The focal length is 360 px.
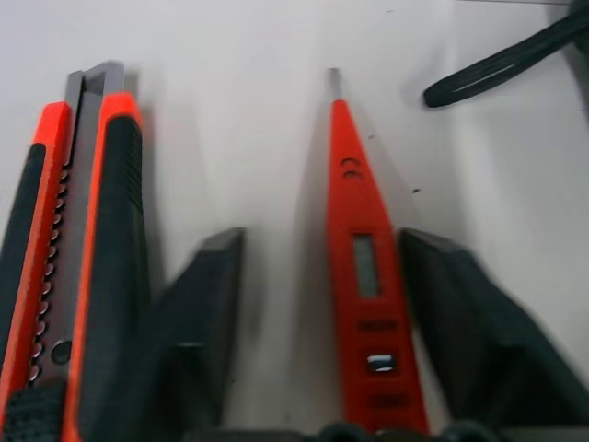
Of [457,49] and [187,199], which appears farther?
[457,49]

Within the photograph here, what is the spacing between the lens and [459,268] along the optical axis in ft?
0.251

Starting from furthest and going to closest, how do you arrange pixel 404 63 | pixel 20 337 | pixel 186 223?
pixel 404 63 → pixel 186 223 → pixel 20 337

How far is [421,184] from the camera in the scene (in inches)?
4.27

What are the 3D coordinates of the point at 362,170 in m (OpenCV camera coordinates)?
(0.019, -0.014, 0.100)

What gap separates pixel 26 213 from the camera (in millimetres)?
98

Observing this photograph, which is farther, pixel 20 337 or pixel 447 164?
pixel 447 164

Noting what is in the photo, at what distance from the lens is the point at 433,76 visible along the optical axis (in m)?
0.125

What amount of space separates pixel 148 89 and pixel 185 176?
0.042 metres

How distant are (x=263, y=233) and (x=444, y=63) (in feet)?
0.293

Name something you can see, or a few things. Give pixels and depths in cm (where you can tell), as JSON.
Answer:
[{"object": "slim orange screwdriver", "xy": [361, 275], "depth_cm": 8.7}, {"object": "utility knife", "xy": [78, 258]}]

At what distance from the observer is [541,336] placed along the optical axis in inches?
2.57

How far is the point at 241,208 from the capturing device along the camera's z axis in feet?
0.354

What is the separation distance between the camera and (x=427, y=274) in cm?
8.5

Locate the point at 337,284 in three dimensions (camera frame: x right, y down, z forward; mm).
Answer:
(10, 15, 86)

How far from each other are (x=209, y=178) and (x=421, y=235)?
0.065m

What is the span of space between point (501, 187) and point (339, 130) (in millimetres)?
51

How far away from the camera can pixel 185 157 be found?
11.7 centimetres
